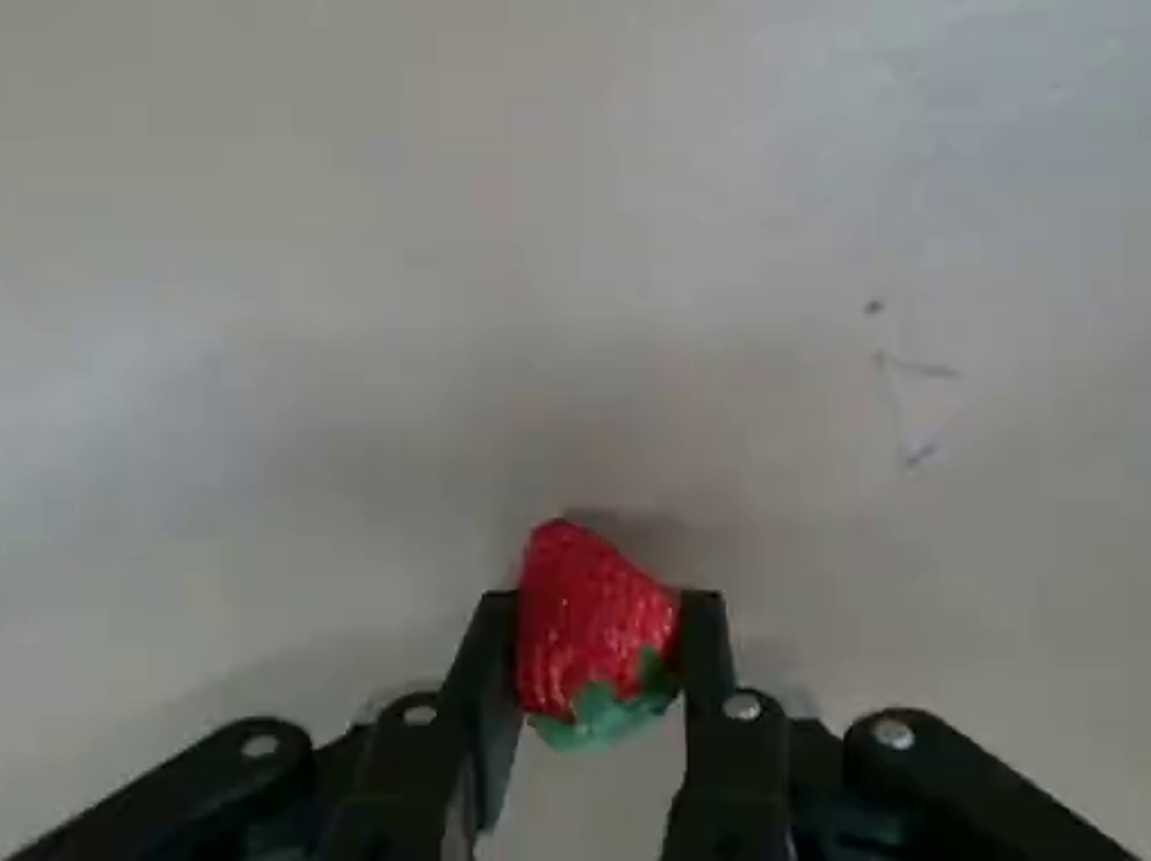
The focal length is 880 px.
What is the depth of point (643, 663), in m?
0.14
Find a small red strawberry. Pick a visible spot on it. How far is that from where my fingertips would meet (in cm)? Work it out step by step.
Where the fingertips would meet: pixel (608, 629), depth ≈ 15.6 cm
Small red strawberry: pixel (591, 627), depth ≈ 14.1 cm
Ahead = object depth − fingertip depth = 14.1 − 15.6 = -1.5 cm
Right of the fingertips ≈ -0.2 cm
Down from the fingertips ≈ -0.5 cm
Distance = √(ahead² + right² + down²) = √((-1.5)² + (-0.2)² + (-0.5)²) = 1.6 cm
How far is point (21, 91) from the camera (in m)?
0.16
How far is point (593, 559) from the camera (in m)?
0.15
